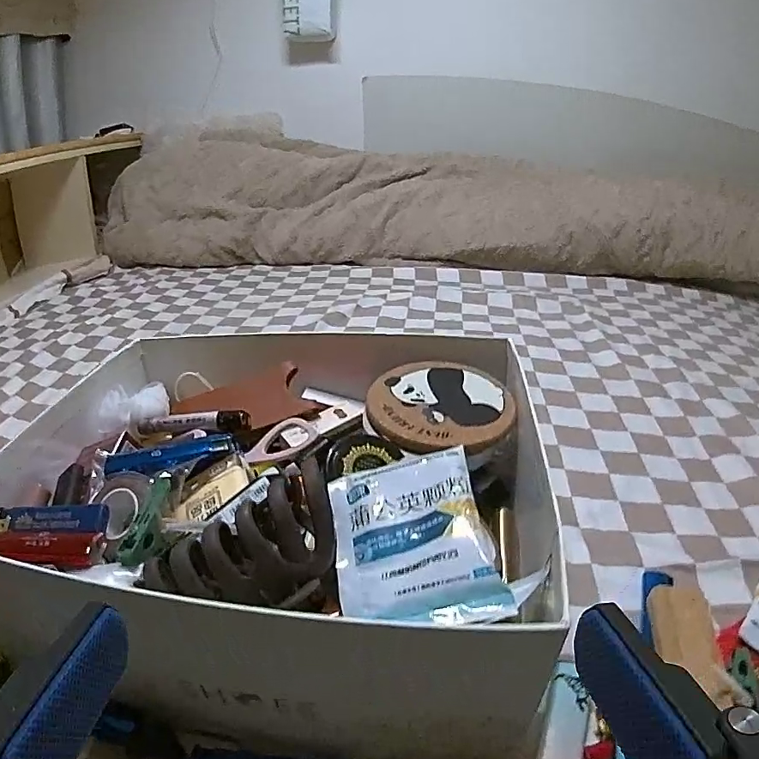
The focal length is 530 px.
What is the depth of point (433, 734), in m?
0.197
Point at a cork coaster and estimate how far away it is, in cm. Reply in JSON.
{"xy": [427, 408], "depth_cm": 32.8}
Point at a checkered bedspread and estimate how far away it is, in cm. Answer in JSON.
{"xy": [708, 431], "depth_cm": 44.8}
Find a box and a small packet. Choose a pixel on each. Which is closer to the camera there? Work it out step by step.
Box: pixel (370, 690), depth ~ 18.4 cm
Small packet: pixel (413, 544), depth ~ 21.5 cm
Depths: 18.4 < 21.5
Answer: box
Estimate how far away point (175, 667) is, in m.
0.201
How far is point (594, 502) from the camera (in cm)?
37.6
